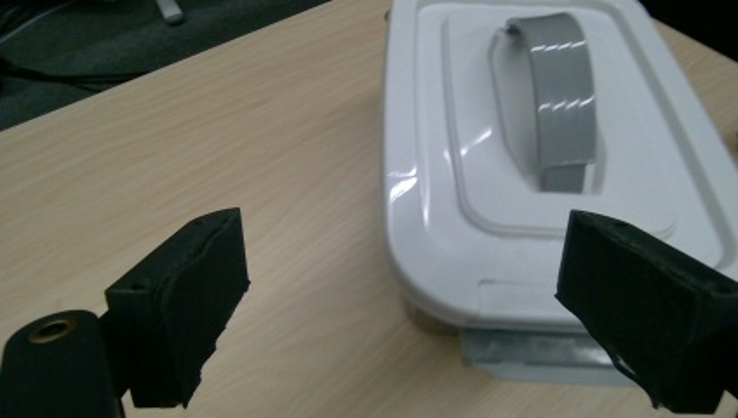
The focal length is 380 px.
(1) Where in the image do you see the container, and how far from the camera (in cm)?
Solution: column 453, row 175, 19.5 centimetres
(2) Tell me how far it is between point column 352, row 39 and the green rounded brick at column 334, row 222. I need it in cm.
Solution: not visible
